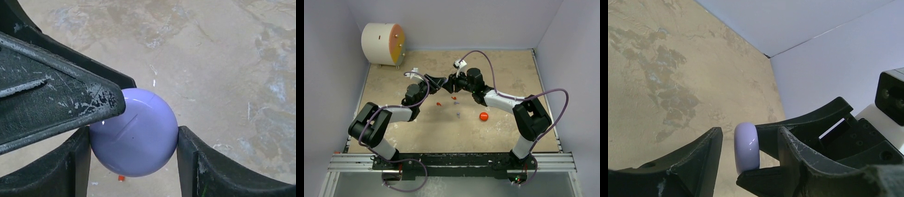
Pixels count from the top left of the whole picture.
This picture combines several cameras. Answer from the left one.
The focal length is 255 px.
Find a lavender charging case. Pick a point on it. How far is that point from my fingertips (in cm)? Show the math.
Where the fingertips would meet: pixel (134, 131), depth ≈ 15.0 cm
Lavender charging case: pixel (134, 133), depth ≈ 13.2 cm
Ahead = object depth - fingertip depth = 13.2 - 15.0 = -1.8 cm
Right of the fingertips ≈ 0.0 cm
Down from the fingertips ≈ -0.1 cm
Total distance = √(ahead² + right² + down²) = √((-1.8)² + 0.0² + (-0.1)²) = 1.8 cm
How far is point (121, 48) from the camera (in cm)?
35.3
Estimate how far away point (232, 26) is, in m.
0.314
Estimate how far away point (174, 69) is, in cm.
31.7
